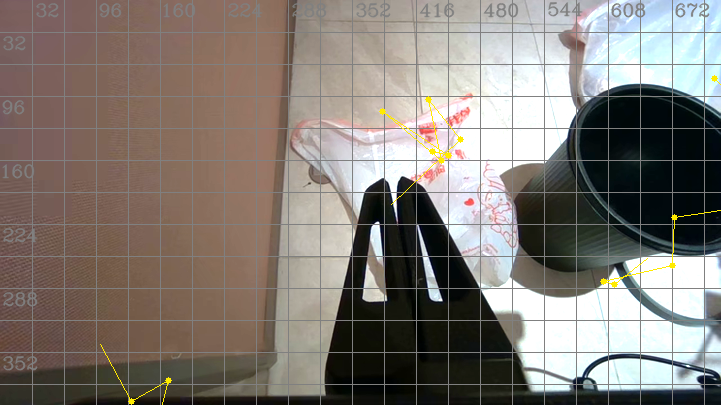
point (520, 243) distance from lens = 28.7 in
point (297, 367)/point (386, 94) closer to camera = point (297, 367)
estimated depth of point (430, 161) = 29.2 in
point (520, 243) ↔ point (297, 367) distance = 18.9 in
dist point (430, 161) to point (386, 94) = 9.1 in
